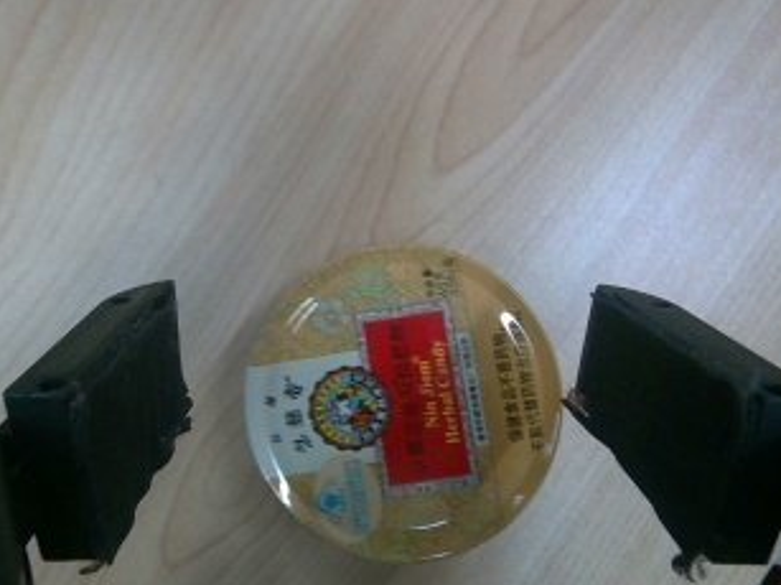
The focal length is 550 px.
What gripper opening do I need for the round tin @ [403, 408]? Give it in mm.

68 mm

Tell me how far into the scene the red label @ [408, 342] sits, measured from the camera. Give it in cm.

12.1 cm

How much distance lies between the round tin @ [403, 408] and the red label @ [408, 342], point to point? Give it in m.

0.014 m

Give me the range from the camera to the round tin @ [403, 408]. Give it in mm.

120 mm

